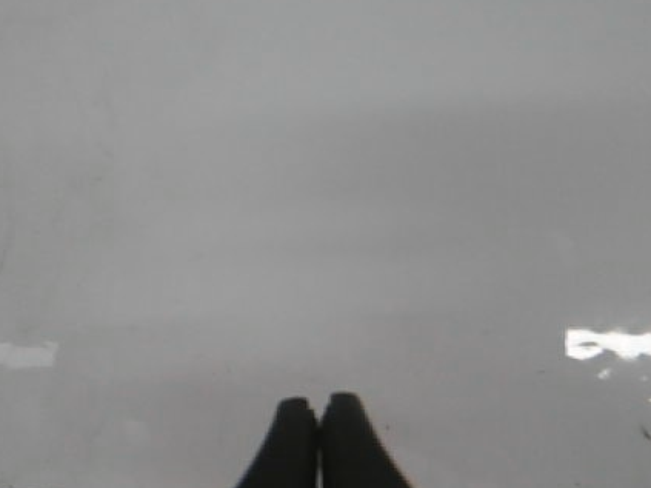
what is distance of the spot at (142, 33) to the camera 21.3 cm
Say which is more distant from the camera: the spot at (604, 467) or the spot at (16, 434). The spot at (16, 434)
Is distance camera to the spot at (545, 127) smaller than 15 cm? No
